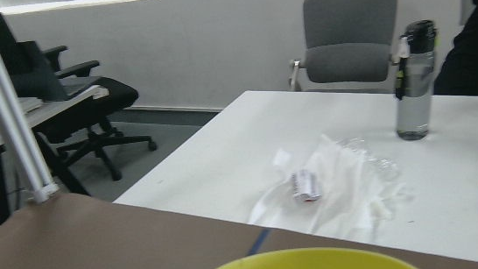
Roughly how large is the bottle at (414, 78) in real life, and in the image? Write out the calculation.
Real span ≈ 23.9 cm
Edge pixels: (410, 140), (418, 21)
Span in pixels = √((418 - 410)² + (140 - 21)²) = 119 px
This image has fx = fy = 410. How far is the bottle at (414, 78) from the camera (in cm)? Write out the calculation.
Depth = focal length × real span / span in pixels = 410 × 23.9 / 119 = 82.3 cm
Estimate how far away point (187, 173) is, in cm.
85.8
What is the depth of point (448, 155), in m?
0.802
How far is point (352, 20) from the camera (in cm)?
187.9
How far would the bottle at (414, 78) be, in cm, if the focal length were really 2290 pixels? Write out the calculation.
Depth = focal length × real span / span in pixels = 2290 × 23.9 / 119 = 459.9 cm
